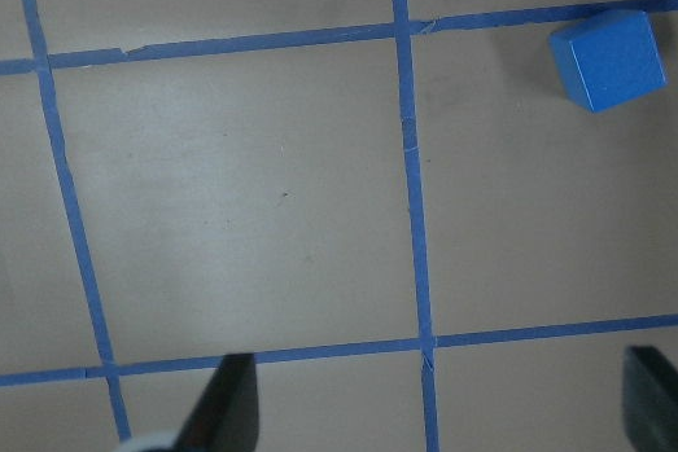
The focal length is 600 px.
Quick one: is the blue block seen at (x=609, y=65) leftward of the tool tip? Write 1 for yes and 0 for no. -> 0
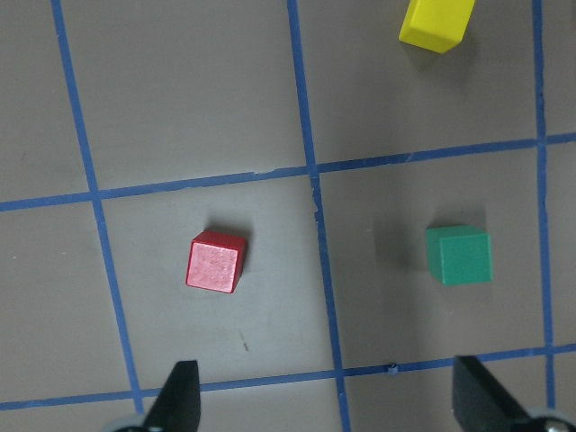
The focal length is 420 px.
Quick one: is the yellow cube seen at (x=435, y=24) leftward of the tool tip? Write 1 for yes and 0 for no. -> 0
